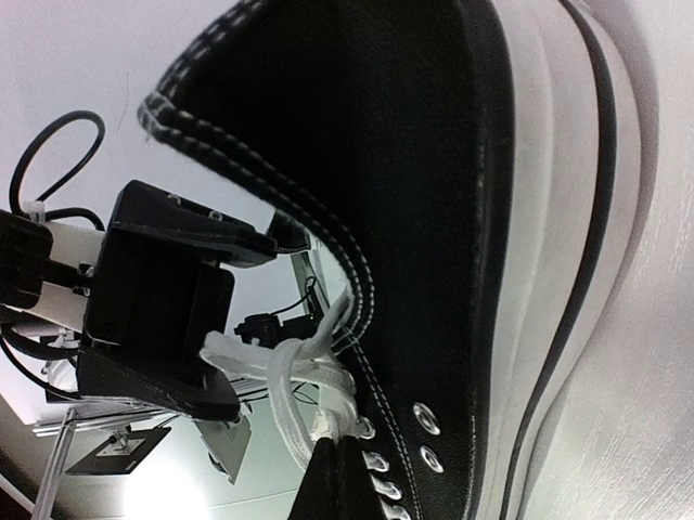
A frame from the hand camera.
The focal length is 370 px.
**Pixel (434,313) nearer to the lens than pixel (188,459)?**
Yep.

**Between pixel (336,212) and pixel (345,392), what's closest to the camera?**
pixel (336,212)

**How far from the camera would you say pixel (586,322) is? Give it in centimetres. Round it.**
6

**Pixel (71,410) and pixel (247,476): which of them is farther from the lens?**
pixel (247,476)

